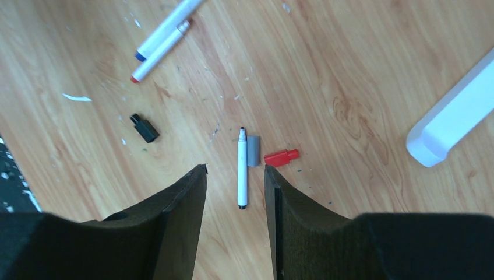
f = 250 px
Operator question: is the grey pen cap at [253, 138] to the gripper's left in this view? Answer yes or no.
No.
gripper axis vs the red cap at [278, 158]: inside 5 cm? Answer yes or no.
No.
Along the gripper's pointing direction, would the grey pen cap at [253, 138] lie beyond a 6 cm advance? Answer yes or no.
Yes.
